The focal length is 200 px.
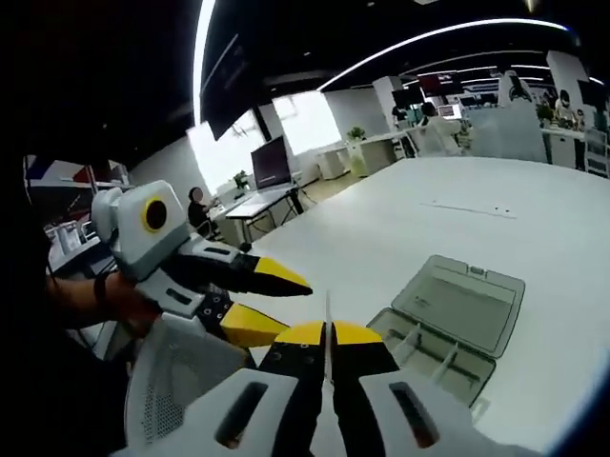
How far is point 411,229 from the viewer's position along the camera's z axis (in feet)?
1.489

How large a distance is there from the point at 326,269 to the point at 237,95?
0.801m

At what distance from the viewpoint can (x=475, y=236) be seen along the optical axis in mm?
333

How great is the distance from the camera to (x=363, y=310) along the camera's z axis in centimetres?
30.3

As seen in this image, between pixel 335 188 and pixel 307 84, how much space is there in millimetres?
3097

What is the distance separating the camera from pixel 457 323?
0.180m

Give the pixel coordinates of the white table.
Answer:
[534,228]

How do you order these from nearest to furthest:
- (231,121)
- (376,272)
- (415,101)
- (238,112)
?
1. (376,272)
2. (238,112)
3. (231,121)
4. (415,101)

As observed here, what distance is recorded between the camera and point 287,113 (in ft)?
14.459

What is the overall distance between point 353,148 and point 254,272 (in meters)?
4.271

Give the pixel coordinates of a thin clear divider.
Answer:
(327, 309)

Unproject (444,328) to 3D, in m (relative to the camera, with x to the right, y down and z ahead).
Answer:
(0.145, 0.113, 0.183)

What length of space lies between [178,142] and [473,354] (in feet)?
16.043

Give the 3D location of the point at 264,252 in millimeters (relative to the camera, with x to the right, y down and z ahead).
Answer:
(-184, 66, 641)

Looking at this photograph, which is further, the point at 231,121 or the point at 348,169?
the point at 348,169

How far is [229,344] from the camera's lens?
0.109m

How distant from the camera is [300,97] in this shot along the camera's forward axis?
4442 millimetres

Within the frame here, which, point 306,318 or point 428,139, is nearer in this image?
point 306,318

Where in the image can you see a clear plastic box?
[424, 354]

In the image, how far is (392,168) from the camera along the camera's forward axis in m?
1.033
